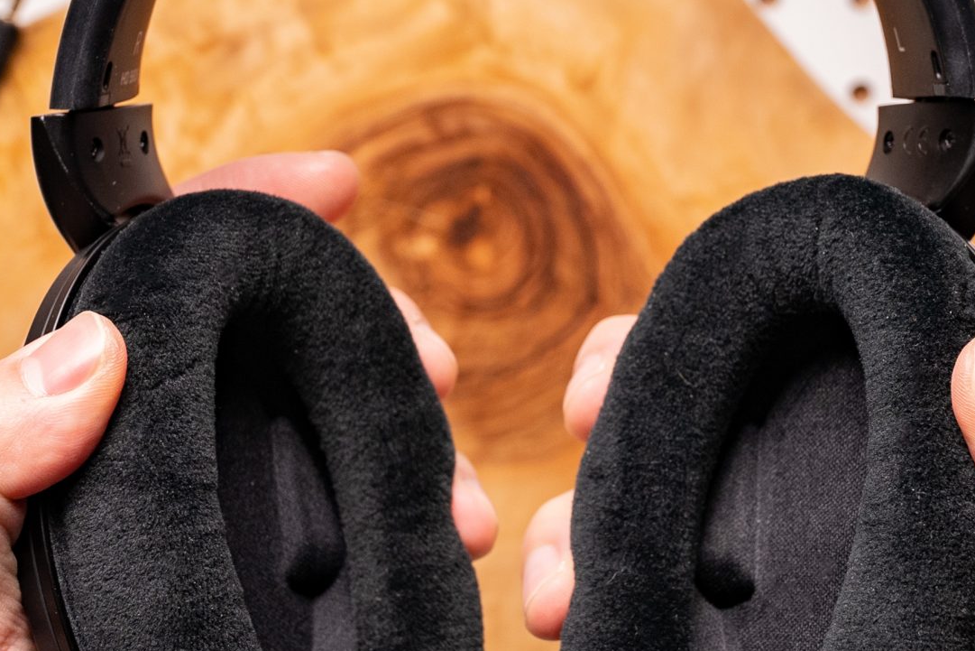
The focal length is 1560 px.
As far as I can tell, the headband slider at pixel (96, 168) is 25.5 cm from the camera.
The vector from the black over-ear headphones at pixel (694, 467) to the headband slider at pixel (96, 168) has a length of 11.1 cm.
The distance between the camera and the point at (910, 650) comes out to 22.2 cm.
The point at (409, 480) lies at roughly 28.3 cm from the camera.
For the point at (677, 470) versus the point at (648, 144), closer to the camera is the point at (677, 470).
